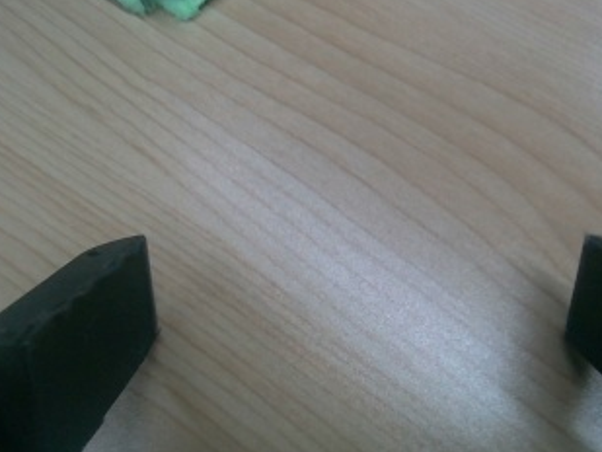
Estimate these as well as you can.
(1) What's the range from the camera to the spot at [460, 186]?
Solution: 11.1cm.
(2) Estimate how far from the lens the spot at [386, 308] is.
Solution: 9.9cm.
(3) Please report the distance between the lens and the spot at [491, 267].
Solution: 10.1cm.
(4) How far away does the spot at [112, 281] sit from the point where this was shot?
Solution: 7.2cm.
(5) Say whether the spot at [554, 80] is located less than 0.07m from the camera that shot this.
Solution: No.
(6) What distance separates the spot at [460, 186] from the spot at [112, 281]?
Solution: 8.6cm.
